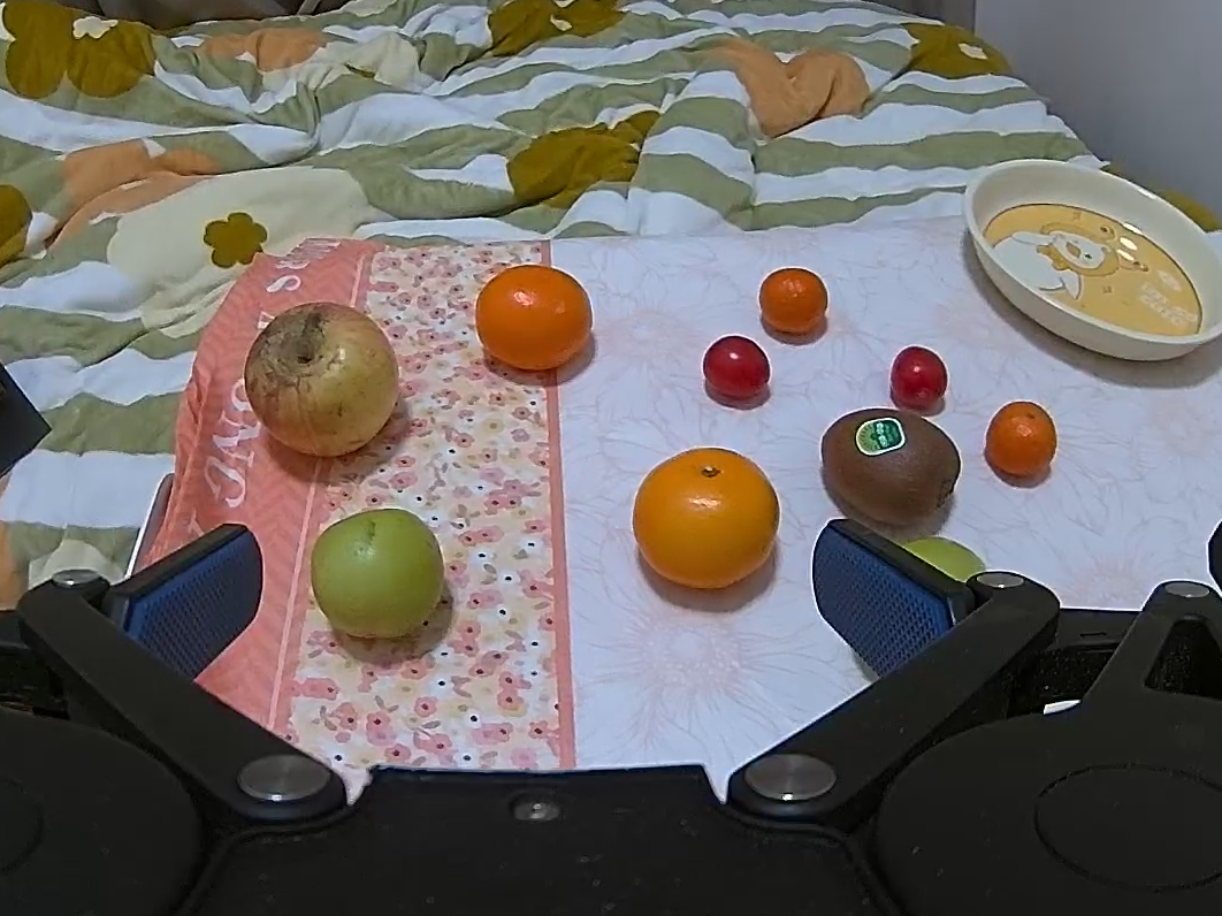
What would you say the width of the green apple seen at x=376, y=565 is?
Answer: I'd put it at 5.1 centimetres.
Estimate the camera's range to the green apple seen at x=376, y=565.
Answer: 30.9 centimetres, roughly.
